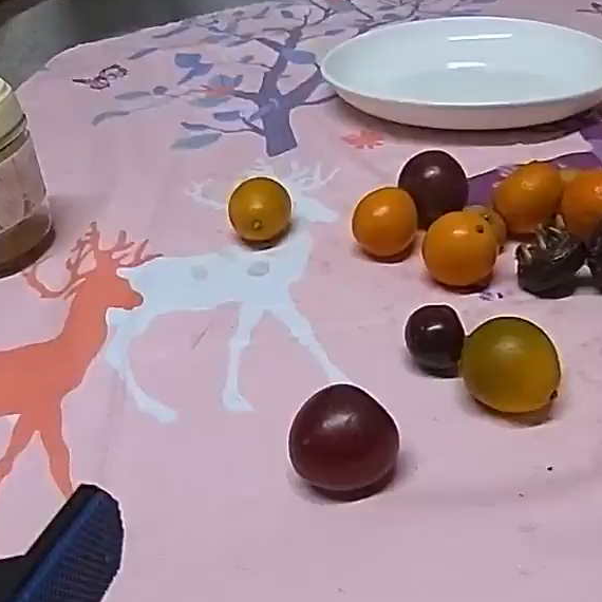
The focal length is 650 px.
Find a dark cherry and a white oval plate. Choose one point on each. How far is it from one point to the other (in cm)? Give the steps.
Dark cherry: at (432, 328), depth ≈ 27.1 cm
White oval plate: at (444, 72), depth ≈ 56.4 cm
Gap across the image ≈ 22.8 cm
Depth gap = 56.4 - 27.1 = 29.3 cm
Straight-line distance = √(gap across the image² + depth gap²) = √(22.8² + 29.3²) = 37.1 cm
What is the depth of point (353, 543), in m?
0.213
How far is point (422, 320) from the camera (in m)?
0.275
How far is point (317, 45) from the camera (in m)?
0.653
